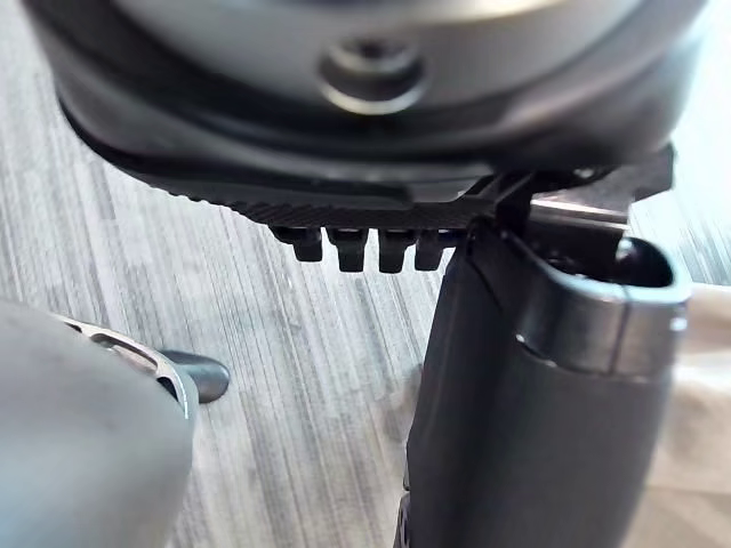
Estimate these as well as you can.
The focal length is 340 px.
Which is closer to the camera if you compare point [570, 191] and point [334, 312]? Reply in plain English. Comparing point [570, 191] with point [334, 312], the nearer to the camera is point [570, 191].
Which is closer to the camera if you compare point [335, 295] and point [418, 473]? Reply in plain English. Comparing point [335, 295] with point [418, 473], the nearer to the camera is point [418, 473].
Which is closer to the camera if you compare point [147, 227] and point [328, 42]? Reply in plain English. Comparing point [147, 227] with point [328, 42], the nearer to the camera is point [328, 42].
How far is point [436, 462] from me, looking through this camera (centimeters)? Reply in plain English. The estimated depth of point [436, 462] from the camera is 6.2 cm.
